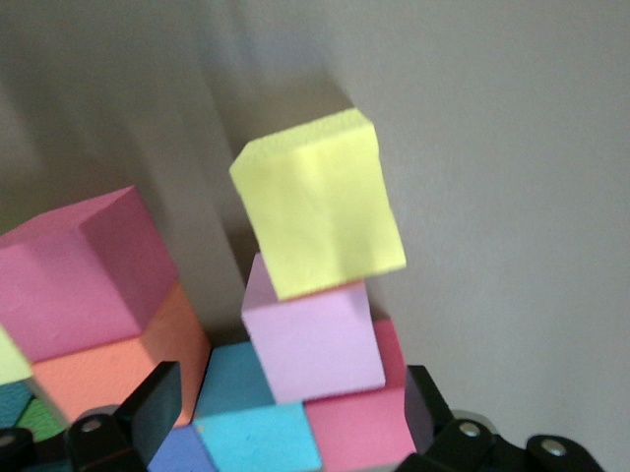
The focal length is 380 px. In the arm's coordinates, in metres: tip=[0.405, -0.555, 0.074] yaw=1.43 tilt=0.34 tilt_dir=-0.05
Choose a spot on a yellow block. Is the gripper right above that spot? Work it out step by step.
Yellow block: pixel (309, 182)
Spot straight below the gripper: (295, 350)
Gap right in the picture ≈ 0.009 m
Gap up in the picture ≈ 0.084 m
Picture right, in the arm's axes = (cos(yaw), sin(yaw)) = (cos(1.43), sin(1.43)) = (0.140, 0.990)
Picture up, in the arm's axes = (-sin(yaw), cos(yaw)) = (-0.990, 0.140)
Move = gap right × picture right + gap up × picture up = 0.009 × (0.140, 0.990) + 0.084 × (-0.990, 0.140) = (-0.082, 0.021) m
Goal = tip + move = (0.405, -0.555) + (-0.082, 0.021) = (0.323, -0.534) m
Length of the move = √((-0.082)² + 0.021²) = 0.085 m
Lined up (within 0.02 m)? 0.085 ≥ 0.02, so no
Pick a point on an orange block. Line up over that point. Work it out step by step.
Orange block: pixel (84, 381)
Spot straight below the gripper: (295, 350)
Gap right in the picture ≈ -0.106 m
Gap up in the picture ≈ -0.015 m
Picture right, in the arm's axes = (cos(yaw), sin(yaw)) = (cos(1.43), sin(1.43)) = (0.140, 0.990)
Picture up, in the arm's axes = (-sin(yaw), cos(yaw)) = (-0.990, 0.140)
Move = gap right × picture right + gap up × picture up = -0.106 × (0.140, 0.990) + (-0.015) × (-0.990, 0.140) = (0.000, -0.107) m
Goal = tip + move = (0.405, -0.555) + (0.000, -0.107) = (0.405, -0.662) m
Length of the move = √(0.000² + (-0.107)²) = 0.107 m
Lined up already (within 0.02 m)? 0.107 ≥ 0.02, so no
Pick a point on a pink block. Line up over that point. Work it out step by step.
Pink block: pixel (89, 270)
Spot straight below the gripper: (295, 350)
Gap right in the picture ≈ -0.088 m
Gap up in the picture ≈ 0.045 m
Picture right, in the arm's axes = (cos(yaw), sin(yaw)) = (cos(1.43), sin(1.43)) = (0.140, 0.990)
Picture up, in the arm's axes = (-sin(yaw), cos(yaw)) = (-0.990, 0.140)
Move = gap right × picture right + gap up × picture up = -0.088 × (0.140, 0.990) + 0.045 × (-0.990, 0.140) = (-0.057, -0.081) m
Goal = tip + move = (0.405, -0.555) + (-0.057, -0.081) = (0.348, -0.636) m
Length of the move = √((-0.057)² + (-0.081)²) = 0.099 m
Lined up already (within 0.02 m)? 0.099 ≥ 0.02, so no
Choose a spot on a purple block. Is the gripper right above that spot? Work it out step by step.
Purple block: pixel (182, 452)
Spot straight below the gripper: (295, 350)
Gap right in the picture ≈ -0.068 m
Gap up in the picture ≈ -0.074 m
Picture right, in the arm's axes = (cos(yaw), sin(yaw)) = (cos(1.43), sin(1.43)) = (0.140, 0.990)
Picture up, in the arm's axes = (-sin(yaw), cos(yaw)) = (-0.990, 0.140)
Move = gap right × picture right + gap up × picture up = -0.068 × (0.140, 0.990) + (-0.074) × (-0.990, 0.140) = (0.064, -0.078) m
Goal = tip + move = (0.405, -0.555) + (0.064, -0.078) = (0.469, -0.633) m
Length of the move = √(0.064² + (-0.078)²) = 0.101 m
Lined up (within 0.02 m)? 0.101 ≥ 0.02, so no
